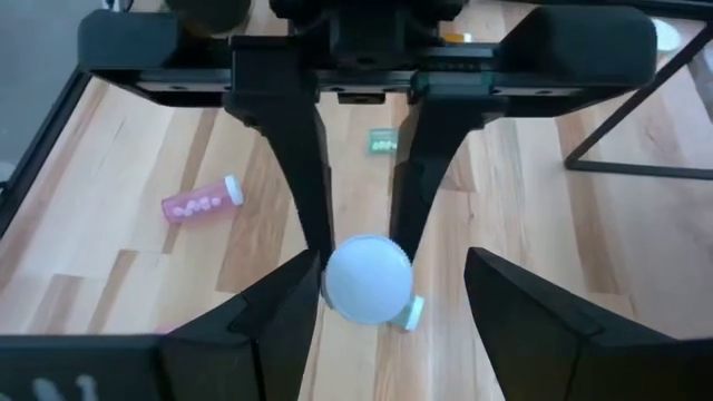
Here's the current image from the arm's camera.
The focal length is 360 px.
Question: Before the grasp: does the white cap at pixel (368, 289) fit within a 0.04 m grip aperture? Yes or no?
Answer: yes

